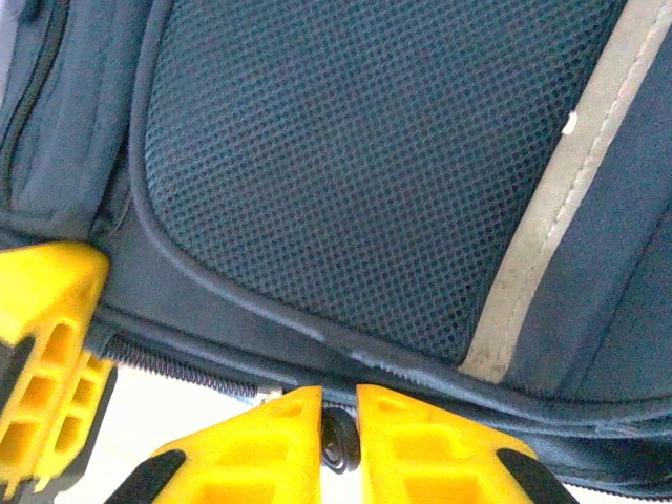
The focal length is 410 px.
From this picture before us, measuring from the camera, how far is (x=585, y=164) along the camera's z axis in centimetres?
8.3

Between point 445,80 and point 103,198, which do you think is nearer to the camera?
point 445,80

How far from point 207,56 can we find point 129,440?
0.969 feet

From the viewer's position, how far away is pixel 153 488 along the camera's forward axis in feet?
0.182

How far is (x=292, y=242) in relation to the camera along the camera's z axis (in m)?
0.102

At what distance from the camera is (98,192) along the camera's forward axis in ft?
0.416

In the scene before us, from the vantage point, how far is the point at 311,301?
100mm

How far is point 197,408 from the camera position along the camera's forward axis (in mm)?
273

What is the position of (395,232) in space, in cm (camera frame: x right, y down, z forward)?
(1.3, -0.5, 9.6)

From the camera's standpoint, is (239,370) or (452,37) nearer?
(452,37)

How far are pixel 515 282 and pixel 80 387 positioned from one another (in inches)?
5.07

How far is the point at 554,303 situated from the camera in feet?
0.287

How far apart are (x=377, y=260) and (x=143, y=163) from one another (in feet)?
0.230

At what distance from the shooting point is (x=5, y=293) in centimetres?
10.2

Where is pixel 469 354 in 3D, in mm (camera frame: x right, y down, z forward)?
(30, 23, 92)

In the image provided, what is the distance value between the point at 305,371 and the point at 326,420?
22 millimetres

